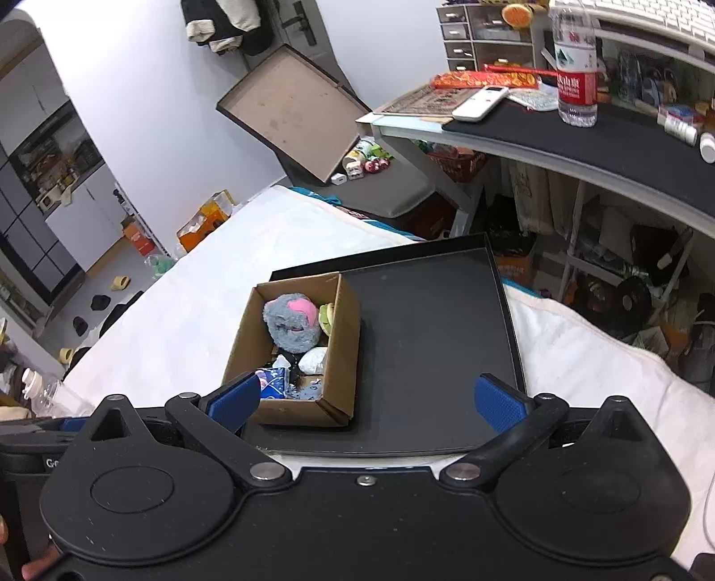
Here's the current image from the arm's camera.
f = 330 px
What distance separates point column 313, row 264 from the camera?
Roughly 611 mm from the viewpoint.
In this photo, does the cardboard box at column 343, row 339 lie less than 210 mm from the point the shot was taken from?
No.
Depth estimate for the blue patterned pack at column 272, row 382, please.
The depth is 445 mm.
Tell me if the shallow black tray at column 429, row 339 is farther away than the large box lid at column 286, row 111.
No.
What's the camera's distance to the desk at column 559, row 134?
It's about 350 mm away.
